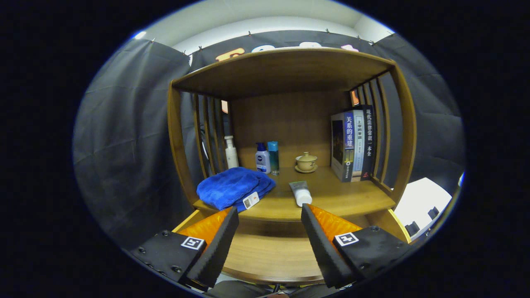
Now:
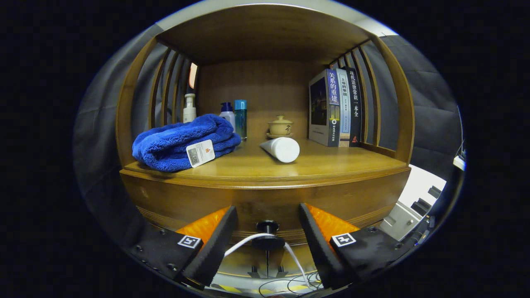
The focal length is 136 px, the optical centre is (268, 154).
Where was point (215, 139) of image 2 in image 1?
[259, 190]
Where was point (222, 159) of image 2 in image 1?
[264, 201]
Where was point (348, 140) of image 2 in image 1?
[359, 176]
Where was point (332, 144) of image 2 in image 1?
[346, 180]
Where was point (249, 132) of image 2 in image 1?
[281, 163]
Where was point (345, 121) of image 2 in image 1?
[358, 161]
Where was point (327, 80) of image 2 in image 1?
[344, 125]
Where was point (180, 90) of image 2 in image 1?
[219, 132]
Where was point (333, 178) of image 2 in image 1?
hidden
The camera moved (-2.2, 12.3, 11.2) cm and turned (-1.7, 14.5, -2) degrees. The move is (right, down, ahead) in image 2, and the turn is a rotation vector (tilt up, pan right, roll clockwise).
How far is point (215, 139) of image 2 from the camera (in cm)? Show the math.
Match in image 1: (259, 190)
Lens distortion: too large to triangulate
Depth ≈ 21.6 cm
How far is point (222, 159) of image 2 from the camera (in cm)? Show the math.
Match in image 1: (264, 201)
Lens distortion: too large to triangulate
Depth ≈ 22.1 cm
